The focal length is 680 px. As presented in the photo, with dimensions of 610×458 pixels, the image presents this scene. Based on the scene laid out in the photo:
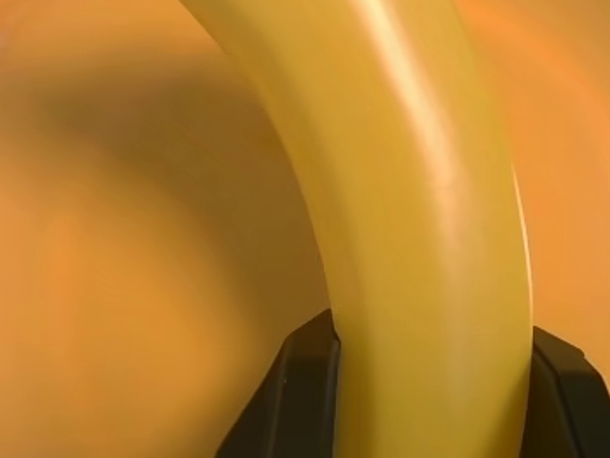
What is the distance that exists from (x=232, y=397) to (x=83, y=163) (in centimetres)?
6.5

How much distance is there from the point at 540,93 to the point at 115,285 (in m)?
0.103

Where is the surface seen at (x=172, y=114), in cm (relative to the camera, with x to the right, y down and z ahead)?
(-3.0, -2.6, 16.1)

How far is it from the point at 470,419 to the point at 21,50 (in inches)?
5.28

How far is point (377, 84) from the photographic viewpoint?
98mm

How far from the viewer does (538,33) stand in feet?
0.486

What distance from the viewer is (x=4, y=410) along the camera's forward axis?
0.152 meters

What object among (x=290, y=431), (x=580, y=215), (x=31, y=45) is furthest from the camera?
(x=31, y=45)

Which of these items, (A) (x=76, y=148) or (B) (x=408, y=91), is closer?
(B) (x=408, y=91)

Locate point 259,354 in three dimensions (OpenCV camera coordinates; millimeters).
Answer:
(-10, 27, 144)

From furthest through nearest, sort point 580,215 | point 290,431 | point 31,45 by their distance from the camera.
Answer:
point 31,45
point 580,215
point 290,431

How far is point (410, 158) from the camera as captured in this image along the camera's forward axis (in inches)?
3.88

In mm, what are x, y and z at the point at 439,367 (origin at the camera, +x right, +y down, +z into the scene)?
(20, 21, 100)

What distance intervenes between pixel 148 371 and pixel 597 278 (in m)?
0.098

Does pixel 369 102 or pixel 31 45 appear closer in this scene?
pixel 369 102

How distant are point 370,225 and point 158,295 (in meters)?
0.069

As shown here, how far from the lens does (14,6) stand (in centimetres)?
16.9

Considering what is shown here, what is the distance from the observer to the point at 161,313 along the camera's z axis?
152 mm

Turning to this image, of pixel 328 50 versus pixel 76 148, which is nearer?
pixel 328 50

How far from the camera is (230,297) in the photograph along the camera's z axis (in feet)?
0.489

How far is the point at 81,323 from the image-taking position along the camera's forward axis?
0.512 feet

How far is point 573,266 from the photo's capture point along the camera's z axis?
0.444ft

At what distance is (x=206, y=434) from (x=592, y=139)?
10.4cm
